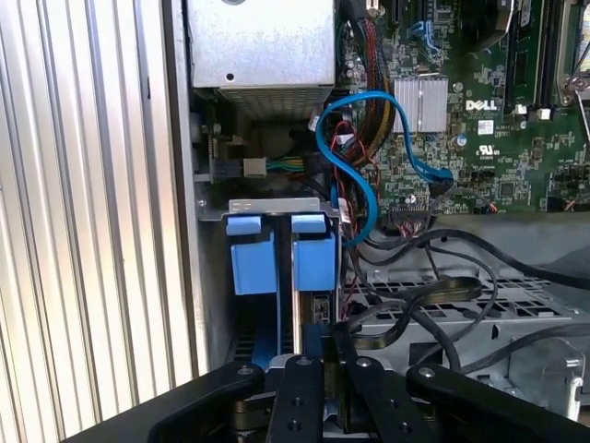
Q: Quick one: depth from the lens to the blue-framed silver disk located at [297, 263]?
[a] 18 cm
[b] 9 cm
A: a
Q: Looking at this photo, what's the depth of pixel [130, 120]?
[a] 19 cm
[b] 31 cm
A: b
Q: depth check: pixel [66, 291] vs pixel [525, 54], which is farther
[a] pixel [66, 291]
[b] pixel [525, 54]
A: a
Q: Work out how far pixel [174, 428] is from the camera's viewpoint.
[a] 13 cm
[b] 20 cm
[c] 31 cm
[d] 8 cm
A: d
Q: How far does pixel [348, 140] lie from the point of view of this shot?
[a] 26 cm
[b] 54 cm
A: a
